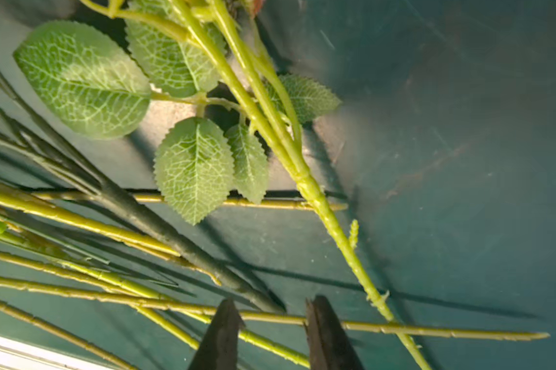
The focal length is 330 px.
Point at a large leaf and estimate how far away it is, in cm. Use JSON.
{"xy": [89, 82], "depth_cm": 10.9}
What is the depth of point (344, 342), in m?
0.080
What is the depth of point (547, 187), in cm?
13.4
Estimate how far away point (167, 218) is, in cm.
16.4
